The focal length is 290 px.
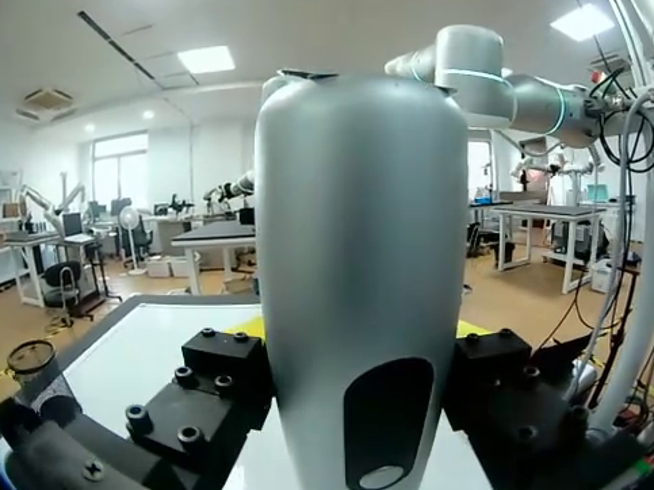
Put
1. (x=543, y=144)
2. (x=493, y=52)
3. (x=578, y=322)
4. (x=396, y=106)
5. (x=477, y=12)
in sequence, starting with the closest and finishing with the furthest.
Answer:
1. (x=396, y=106)
2. (x=493, y=52)
3. (x=578, y=322)
4. (x=477, y=12)
5. (x=543, y=144)

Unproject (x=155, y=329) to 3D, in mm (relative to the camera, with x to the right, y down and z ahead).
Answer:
(-365, 187, 508)

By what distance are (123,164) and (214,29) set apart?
4044 mm

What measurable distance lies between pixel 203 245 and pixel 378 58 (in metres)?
2.910

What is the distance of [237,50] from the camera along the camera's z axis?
2.508 metres

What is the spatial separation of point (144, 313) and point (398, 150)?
2.389 feet

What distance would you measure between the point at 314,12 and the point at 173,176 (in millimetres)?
4078

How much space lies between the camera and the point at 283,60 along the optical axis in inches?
113.29

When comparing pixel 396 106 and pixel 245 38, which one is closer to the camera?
pixel 396 106

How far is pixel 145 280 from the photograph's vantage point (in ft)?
10.771

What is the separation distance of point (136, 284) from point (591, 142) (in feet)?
13.630

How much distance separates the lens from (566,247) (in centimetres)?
254.8

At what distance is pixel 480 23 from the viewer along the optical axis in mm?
1836

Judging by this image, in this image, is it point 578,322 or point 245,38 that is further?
point 245,38

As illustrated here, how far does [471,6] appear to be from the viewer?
157.4 cm

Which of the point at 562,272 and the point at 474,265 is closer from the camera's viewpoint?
the point at 562,272

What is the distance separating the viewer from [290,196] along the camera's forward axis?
6.5cm

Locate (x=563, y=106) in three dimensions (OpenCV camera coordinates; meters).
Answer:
(0.468, -0.265, 0.372)

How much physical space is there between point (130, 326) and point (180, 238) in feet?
4.169

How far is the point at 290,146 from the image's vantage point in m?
0.062

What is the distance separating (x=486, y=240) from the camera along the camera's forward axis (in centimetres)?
364.2

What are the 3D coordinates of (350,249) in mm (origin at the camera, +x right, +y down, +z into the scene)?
(5, 1, 62)

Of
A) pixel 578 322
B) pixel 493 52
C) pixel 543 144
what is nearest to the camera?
pixel 493 52
